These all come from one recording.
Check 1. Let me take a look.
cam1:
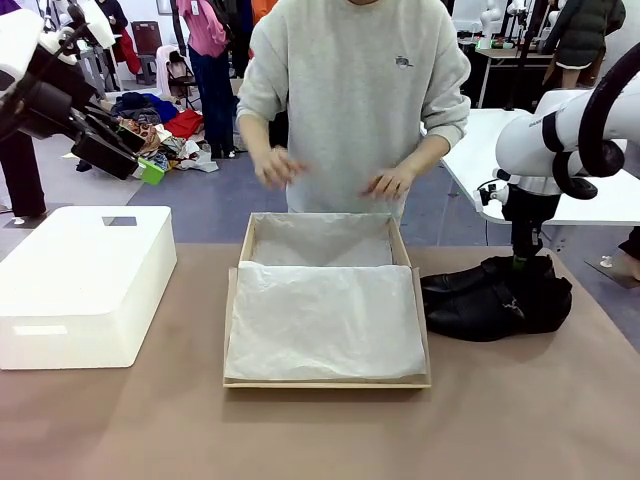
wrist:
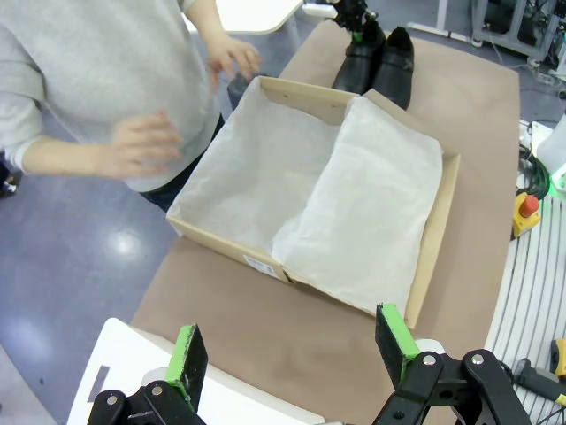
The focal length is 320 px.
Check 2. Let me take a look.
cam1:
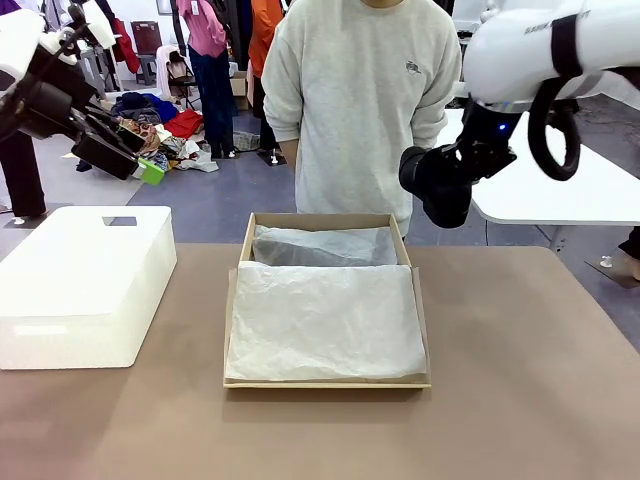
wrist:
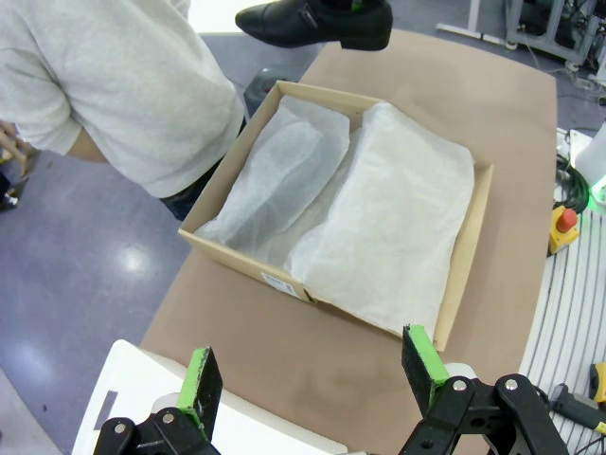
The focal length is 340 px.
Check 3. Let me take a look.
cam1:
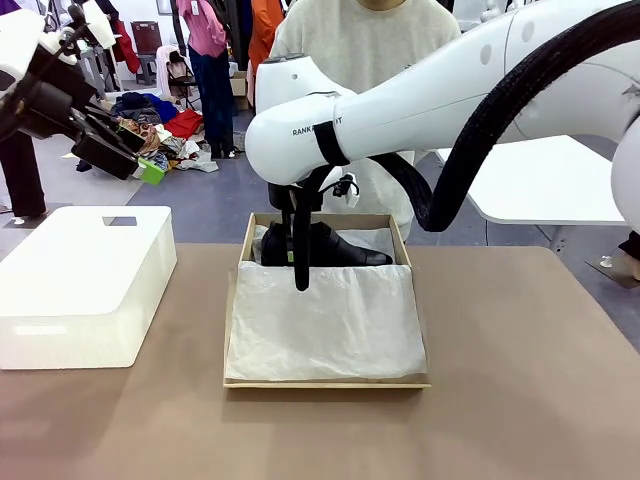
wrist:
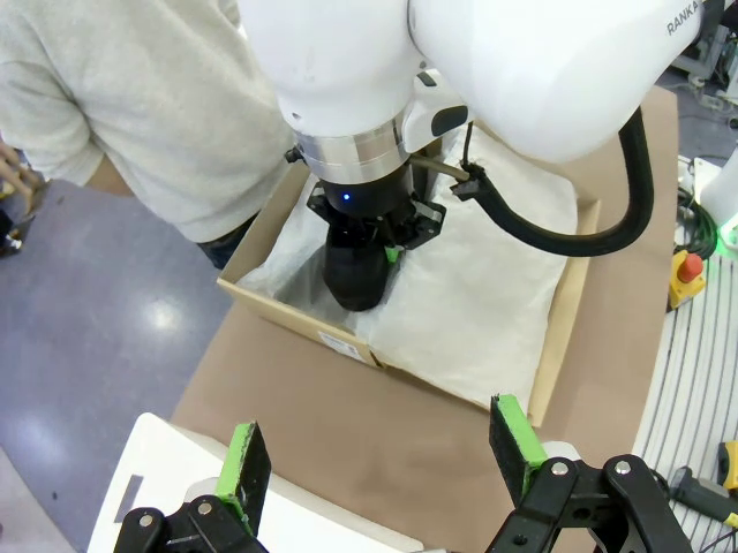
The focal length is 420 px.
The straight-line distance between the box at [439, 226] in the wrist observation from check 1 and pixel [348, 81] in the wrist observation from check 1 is 36.2 cm.
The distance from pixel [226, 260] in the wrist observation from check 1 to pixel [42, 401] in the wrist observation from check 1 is 209.2 cm.
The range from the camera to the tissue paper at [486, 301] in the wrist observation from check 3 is 48.5 cm.
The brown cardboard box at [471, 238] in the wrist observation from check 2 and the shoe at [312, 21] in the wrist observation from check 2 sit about 41.3 cm from each other.
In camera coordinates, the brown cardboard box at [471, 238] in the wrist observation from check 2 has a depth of 50.1 cm.
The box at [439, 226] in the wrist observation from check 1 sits 49.6 cm from the camera.
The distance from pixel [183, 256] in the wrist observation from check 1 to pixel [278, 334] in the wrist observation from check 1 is 23.7 cm.
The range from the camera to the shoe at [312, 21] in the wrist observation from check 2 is 44.5 cm.
